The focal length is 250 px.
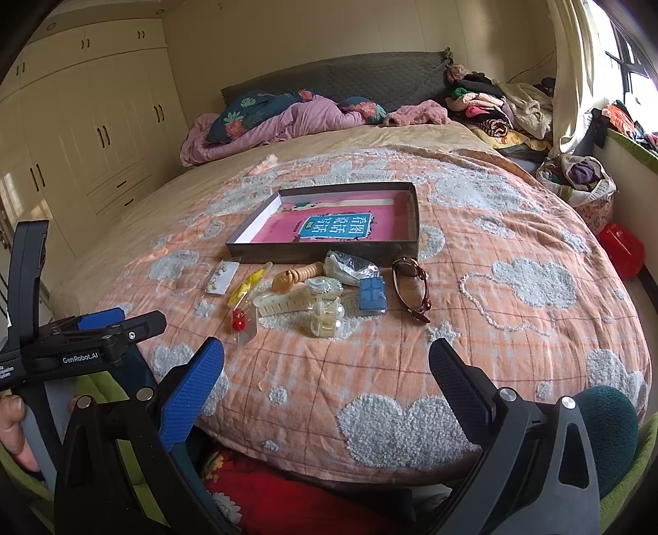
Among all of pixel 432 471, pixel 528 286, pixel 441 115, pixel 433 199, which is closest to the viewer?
pixel 432 471

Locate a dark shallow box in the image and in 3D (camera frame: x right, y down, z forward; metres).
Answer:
(325, 250), at (-0.002, -0.027, 0.347)

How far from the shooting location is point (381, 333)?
264 millimetres

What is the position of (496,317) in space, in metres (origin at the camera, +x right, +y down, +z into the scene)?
(0.191, 0.053, 0.234)

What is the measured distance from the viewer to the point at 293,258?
371 millimetres

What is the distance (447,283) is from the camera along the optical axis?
291 millimetres

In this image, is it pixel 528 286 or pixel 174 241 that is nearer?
pixel 528 286

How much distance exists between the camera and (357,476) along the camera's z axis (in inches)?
7.93

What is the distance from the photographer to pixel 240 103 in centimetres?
138.2

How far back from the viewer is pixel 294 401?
0.228m

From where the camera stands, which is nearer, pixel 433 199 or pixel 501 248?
pixel 501 248

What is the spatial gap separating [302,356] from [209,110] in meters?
2.961

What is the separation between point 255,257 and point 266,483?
1.126ft

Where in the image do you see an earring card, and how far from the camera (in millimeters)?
(222,277), 370 millimeters

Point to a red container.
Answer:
(621, 251)

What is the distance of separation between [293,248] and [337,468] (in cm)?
29.0

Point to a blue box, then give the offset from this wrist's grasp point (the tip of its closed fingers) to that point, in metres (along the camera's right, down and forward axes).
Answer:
[371, 293], offset (0.050, -0.010, 0.156)

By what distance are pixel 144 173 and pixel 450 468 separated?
2863 millimetres

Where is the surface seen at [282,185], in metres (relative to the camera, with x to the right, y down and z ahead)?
(-0.121, -0.229, 0.652)

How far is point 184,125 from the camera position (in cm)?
229.9

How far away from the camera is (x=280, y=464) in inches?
8.80

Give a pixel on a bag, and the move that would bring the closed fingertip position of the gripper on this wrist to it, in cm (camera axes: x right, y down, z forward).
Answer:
(239, 323), offset (-10.7, 2.8, 15.9)
